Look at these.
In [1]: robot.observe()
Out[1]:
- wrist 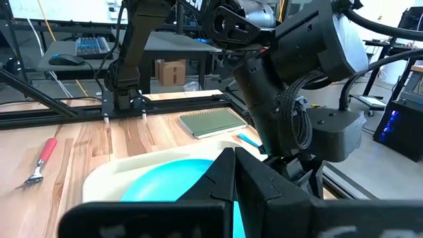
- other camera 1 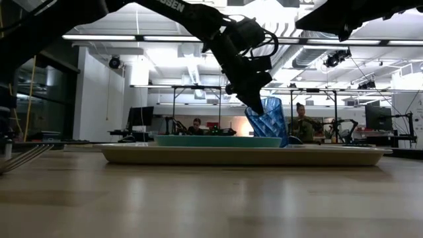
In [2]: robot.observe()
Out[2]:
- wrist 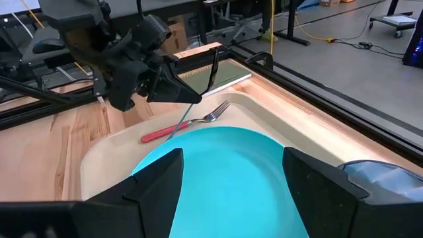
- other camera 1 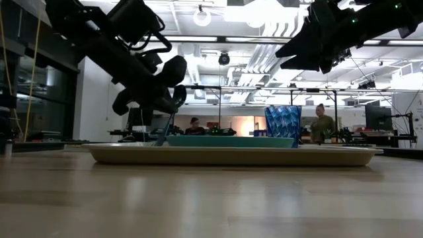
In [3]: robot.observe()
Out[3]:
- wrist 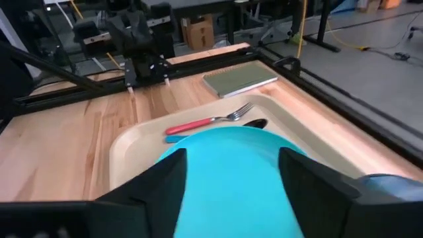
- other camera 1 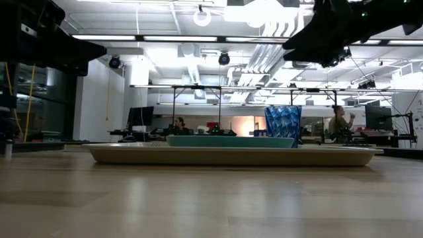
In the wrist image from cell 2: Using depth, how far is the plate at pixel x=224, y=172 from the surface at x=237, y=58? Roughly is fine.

~47 cm

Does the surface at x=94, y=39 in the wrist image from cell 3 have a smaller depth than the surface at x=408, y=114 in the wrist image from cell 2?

yes

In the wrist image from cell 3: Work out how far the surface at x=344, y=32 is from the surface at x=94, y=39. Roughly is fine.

~422 cm

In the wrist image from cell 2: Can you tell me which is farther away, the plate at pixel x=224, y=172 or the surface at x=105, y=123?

the surface at x=105, y=123

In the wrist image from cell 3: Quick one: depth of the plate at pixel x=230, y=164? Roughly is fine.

~37 cm

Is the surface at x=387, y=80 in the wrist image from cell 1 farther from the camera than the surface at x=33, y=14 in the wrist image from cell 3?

yes

